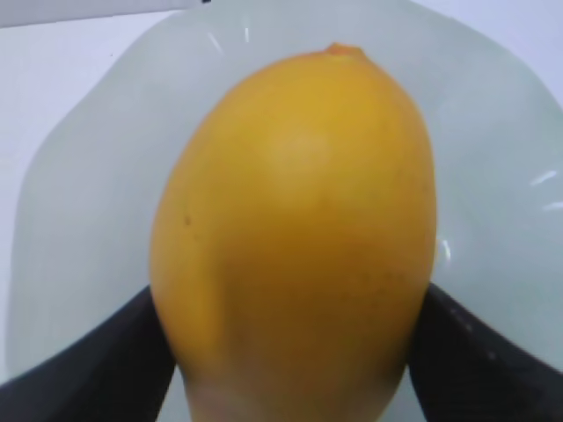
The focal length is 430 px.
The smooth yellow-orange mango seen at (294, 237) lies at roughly 76 mm from the camera.
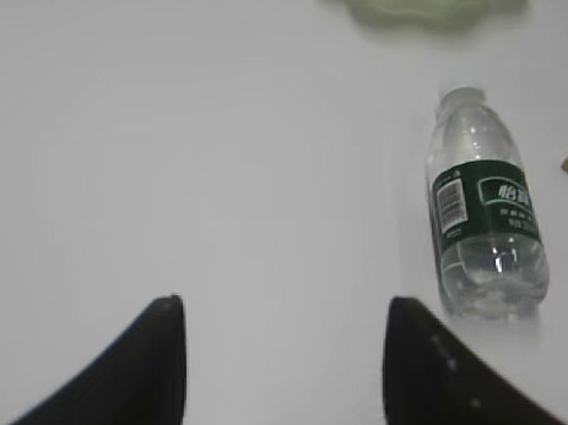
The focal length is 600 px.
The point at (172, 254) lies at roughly 408 mm from the camera.
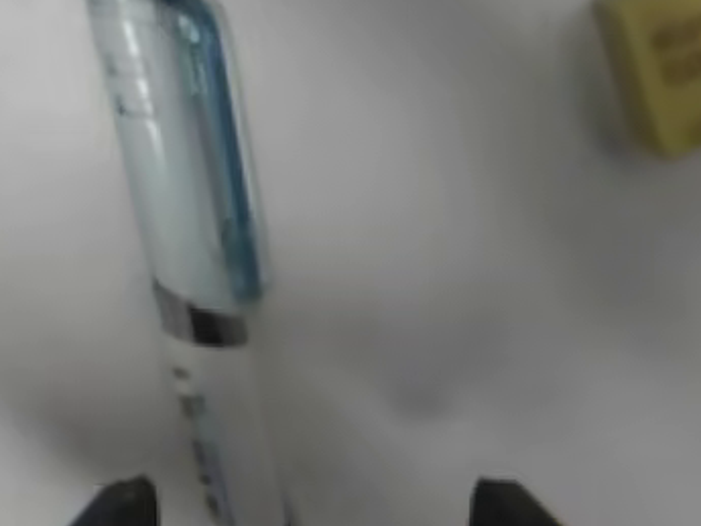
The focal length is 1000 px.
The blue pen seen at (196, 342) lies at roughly 139 mm from the camera.
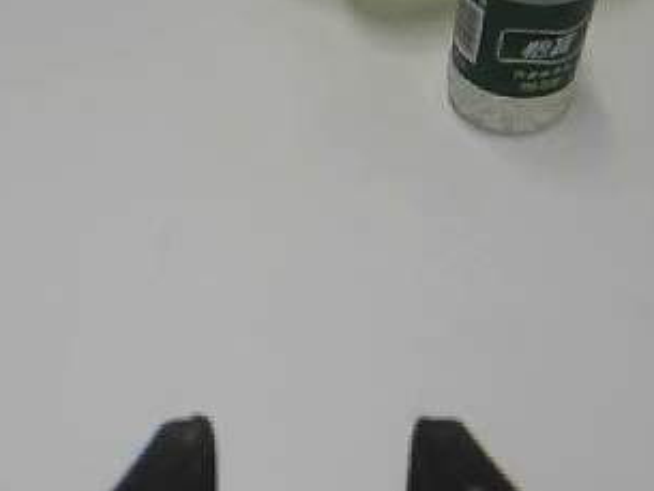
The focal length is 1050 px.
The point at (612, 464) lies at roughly 388 mm from the camera.
